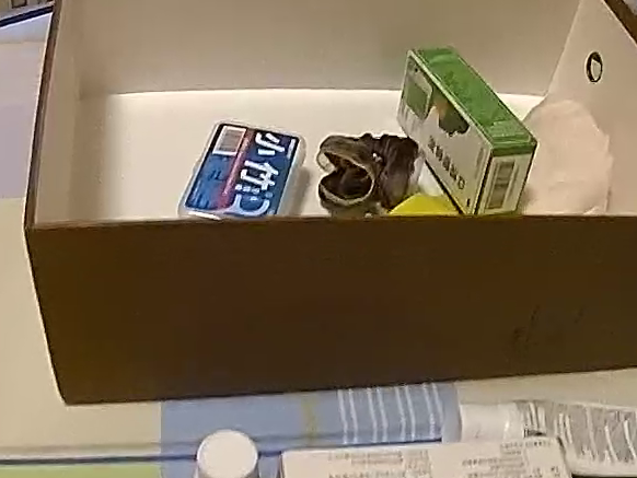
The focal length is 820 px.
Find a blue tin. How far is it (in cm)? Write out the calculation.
Location: (240, 172)
Opposite edges: (197, 167), (289, 181)
Size in pixels = √((289 - 197)² + (181 - 167)²) = 93 px
Real size ≈ 5.1 cm
Depth = focal length · real size / size in pixels = 820 · 5.1 / 93 = 45.0 cm
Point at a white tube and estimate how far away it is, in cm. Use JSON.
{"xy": [582, 434], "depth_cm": 39.4}
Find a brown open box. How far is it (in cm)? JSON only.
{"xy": [385, 312], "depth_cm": 35.5}
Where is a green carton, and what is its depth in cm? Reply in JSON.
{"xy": [467, 131], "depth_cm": 44.4}
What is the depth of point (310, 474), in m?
0.334
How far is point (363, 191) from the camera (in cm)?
45.7
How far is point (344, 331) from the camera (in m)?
0.361
